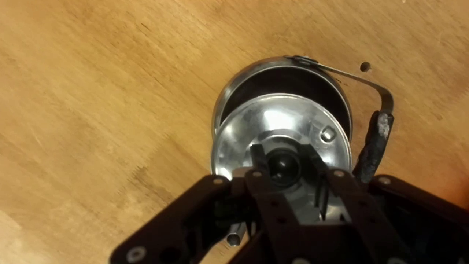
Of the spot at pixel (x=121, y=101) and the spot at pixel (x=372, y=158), the spot at pixel (x=121, y=101) is lower.
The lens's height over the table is 10.6in.
